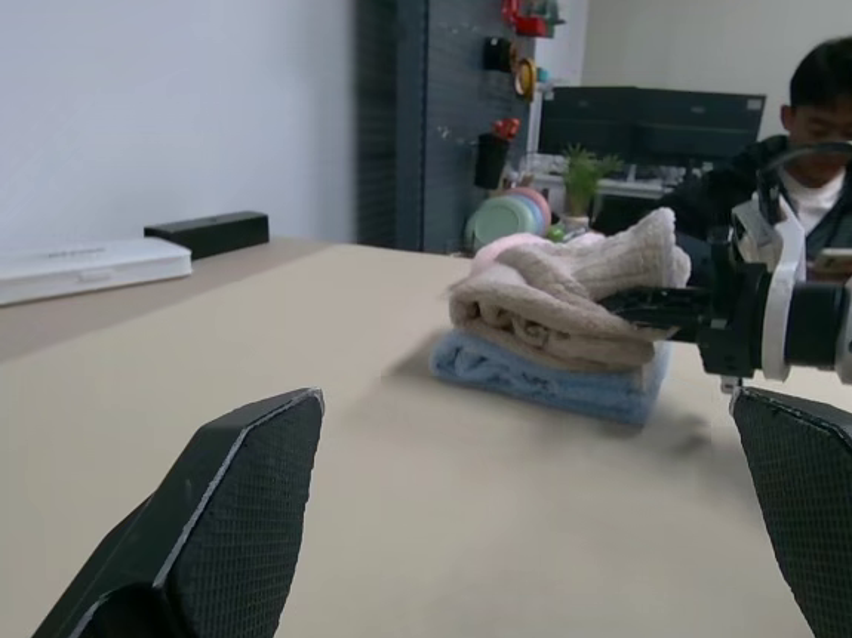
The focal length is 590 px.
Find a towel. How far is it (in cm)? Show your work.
Position in the image: (466, 358)
Endpoints: (431, 370), (660, 384)
Size in the image = sqrt((660 - 431)^2 + (384 - 370)^2) = 229 px
True size: about 15.7 cm
Distance = focal length * true size / size in the image = 590 * 15.7 / 229 = 40.4 cm
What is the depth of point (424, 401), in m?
0.379
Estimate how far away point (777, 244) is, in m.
0.322
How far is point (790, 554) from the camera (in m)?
0.082
